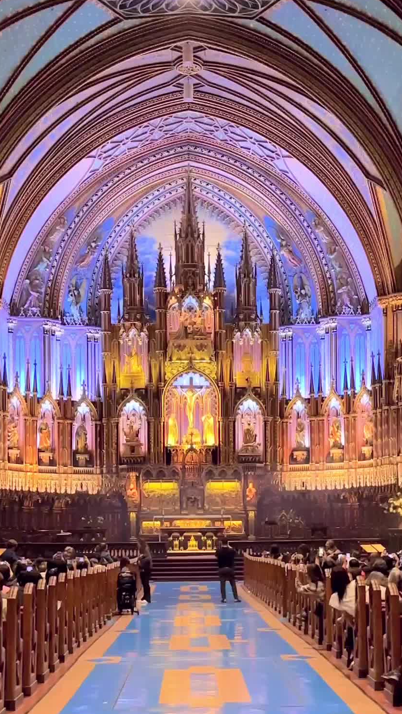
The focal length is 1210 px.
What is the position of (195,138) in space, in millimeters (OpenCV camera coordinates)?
(-236, -8915, 49261)

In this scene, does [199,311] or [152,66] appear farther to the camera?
[199,311]

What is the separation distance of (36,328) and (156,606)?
2058 centimetres

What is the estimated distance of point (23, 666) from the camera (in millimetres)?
14682

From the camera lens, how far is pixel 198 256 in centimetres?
5023

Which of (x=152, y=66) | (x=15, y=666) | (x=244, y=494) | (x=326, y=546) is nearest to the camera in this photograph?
(x=15, y=666)

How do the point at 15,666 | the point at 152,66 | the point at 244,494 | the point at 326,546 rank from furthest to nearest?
the point at 244,494, the point at 152,66, the point at 326,546, the point at 15,666

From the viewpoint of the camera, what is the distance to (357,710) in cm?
1320

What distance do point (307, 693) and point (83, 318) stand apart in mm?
37510

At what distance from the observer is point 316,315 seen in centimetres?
5051

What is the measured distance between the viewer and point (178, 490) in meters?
49.6

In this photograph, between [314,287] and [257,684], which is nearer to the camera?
[257,684]

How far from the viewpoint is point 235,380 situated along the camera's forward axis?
1974 inches

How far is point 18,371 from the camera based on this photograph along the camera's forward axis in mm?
47675

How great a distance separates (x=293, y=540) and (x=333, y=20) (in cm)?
1839

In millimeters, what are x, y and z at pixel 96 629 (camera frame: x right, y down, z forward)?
(-2110, 5502, 24442)

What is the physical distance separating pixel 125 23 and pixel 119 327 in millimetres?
15858

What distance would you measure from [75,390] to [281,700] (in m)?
36.7

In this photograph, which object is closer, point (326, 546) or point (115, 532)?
point (326, 546)

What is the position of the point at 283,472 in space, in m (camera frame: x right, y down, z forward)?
(3.36, 4.69, 49.39)

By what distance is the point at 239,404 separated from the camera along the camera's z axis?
49742 mm

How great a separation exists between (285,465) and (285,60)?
1776 cm

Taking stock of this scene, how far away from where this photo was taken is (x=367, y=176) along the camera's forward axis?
4131 centimetres
